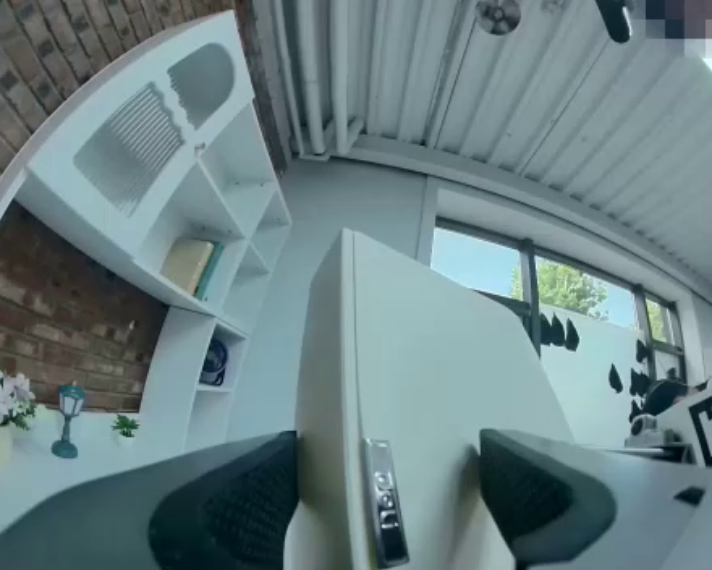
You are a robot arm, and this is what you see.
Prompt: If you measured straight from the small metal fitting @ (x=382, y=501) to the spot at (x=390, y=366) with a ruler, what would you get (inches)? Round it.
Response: around 2 inches

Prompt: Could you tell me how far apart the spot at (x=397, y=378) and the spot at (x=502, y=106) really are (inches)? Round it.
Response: around 81 inches

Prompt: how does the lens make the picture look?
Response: warped and curved, like a fisheye

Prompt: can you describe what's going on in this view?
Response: a wide, curved view shows two dark gripper fingers on either side of a pale door or panel with a shiny metal latch on it. to the left there's a white shelving unit against a brick wall, with a few books, flowers, a small teal lantern and a little plant nearby. to the right are windows with trees and sky outside, under a ribbed white ceiling.

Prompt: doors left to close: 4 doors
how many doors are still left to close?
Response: there are 4 doors left to close.

